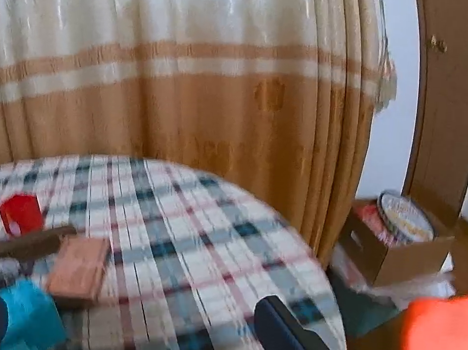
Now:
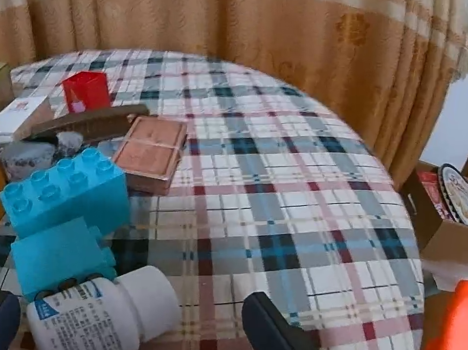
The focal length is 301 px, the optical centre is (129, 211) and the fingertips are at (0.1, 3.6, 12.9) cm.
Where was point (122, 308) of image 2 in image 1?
out of view
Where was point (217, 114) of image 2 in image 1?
[139, 221]
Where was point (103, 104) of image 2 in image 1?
[36, 225]
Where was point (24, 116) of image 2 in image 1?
out of view
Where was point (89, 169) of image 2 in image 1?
[25, 298]
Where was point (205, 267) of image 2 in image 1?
out of view
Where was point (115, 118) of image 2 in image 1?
[46, 240]
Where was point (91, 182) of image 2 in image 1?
[27, 309]
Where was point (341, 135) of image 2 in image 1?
[257, 217]
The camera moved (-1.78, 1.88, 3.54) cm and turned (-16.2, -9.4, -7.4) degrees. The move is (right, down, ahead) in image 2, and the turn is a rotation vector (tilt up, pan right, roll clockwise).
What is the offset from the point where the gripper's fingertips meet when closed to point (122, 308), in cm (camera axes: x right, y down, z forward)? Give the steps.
Same point in image 1: out of view, so can't triangulate
Depth ~ 10.6 cm
Right of the camera ~ -0.3 cm
Down from the camera ~ 3.6 cm
From the fingertips = (right, down, depth) - fingertips = (-0.3, 3.6, 10.6) - (0.1, 3.6, 12.9) = (-0.4, 0.0, -2.3) cm
Between the fingers? yes
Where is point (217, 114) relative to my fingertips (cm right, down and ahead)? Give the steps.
Same point in image 1: (139, 221)
Lens distortion: too large to triangulate
Depth ~ 26.9 cm
Right of the camera ~ 8.4 cm
Down from the camera ~ -9.2 cm
From the fingertips = (right, down, depth) - fingertips = (8.4, -9.2, 26.9) - (0.1, 3.6, 12.9) = (8.3, -12.8, 14.0) cm
Between the fingers? no
